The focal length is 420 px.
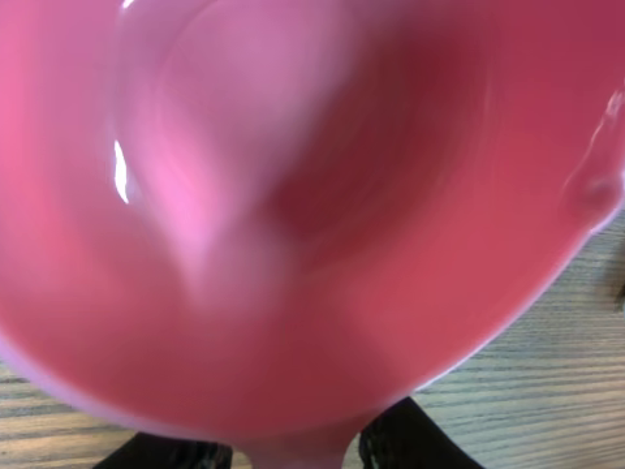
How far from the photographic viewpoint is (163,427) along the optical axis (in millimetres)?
50

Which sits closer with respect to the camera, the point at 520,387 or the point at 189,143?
the point at 189,143

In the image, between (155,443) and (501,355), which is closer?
(155,443)

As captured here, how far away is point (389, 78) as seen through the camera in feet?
0.226

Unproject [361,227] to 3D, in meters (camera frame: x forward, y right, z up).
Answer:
(0.076, 0.009, 0.001)

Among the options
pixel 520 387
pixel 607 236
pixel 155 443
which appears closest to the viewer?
pixel 155 443

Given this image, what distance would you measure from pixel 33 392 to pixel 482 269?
0.300 ft

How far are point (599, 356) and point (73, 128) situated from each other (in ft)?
0.630

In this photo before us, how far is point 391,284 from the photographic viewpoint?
0.070 metres

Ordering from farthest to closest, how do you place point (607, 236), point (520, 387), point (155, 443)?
point (520, 387) > point (607, 236) > point (155, 443)

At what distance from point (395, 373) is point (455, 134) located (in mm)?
38

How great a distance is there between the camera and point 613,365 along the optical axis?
17.6cm

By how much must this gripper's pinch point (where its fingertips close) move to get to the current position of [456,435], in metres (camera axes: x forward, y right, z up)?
(0.069, 0.059, -0.044)

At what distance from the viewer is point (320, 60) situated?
0.212ft

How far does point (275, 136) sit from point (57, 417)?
79 mm

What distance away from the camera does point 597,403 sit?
194 millimetres

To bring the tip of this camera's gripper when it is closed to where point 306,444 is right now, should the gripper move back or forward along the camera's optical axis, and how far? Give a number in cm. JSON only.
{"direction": "back", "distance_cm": 3.5}

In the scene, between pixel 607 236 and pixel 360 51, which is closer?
pixel 360 51

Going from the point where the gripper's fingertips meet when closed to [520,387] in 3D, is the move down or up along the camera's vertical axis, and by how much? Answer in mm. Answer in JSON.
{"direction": "down", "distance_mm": 23}

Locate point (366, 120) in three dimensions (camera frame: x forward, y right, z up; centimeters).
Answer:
(7.2, 0.9, 1.9)

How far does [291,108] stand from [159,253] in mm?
32

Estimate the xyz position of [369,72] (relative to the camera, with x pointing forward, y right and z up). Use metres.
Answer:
(0.068, 0.009, 0.026)

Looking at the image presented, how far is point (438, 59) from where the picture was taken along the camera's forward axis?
0.066m

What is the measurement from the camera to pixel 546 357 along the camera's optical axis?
0.152m

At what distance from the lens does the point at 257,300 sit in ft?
0.238

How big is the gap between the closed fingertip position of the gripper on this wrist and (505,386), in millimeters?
97

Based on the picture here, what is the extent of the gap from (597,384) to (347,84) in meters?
0.185
